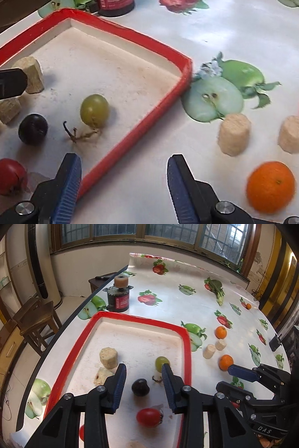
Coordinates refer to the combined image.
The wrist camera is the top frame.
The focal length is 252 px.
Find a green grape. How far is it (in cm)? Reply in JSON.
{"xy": [94, 109], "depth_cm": 20.7}
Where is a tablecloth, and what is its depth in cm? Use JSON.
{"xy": [259, 27], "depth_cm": 27.6}
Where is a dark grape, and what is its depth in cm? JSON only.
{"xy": [33, 128], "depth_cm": 20.6}
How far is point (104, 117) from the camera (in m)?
0.210
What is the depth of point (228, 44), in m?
0.265
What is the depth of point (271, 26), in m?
0.276
